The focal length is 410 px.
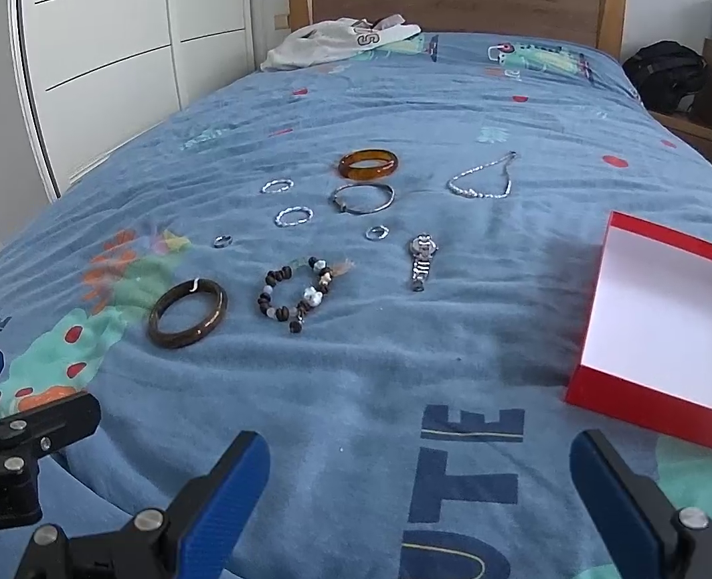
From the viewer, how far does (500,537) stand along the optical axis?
0.565ft

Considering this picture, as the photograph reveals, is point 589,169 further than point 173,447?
Yes

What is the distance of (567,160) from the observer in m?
0.52

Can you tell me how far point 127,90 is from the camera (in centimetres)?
118.7

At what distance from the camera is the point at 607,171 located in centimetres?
49.0

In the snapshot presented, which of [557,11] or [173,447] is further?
[557,11]

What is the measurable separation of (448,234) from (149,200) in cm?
40.4

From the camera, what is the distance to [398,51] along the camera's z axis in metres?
1.32

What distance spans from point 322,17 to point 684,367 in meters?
2.06

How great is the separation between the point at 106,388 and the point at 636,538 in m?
0.34

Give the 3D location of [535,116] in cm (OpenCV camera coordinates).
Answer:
(33.6, -34.5, 69.7)

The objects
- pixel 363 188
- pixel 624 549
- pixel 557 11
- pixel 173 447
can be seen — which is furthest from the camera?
pixel 557 11

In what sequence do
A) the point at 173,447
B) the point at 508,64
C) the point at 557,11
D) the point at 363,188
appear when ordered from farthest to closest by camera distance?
1. the point at 557,11
2. the point at 508,64
3. the point at 363,188
4. the point at 173,447

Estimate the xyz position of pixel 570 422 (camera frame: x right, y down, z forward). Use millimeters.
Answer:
(126, 79, 211)

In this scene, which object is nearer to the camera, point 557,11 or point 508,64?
point 508,64

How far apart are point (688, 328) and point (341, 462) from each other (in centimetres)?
28.8

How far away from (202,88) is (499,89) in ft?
4.36

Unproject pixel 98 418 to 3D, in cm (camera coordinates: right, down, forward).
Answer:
(-11.6, 5.3, 14.9)

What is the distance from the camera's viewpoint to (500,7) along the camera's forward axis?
4.671ft

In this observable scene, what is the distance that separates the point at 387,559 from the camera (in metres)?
0.17

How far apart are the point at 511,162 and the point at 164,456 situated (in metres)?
0.52

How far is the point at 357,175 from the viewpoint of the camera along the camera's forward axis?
1.594 ft

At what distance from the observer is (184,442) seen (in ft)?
0.76
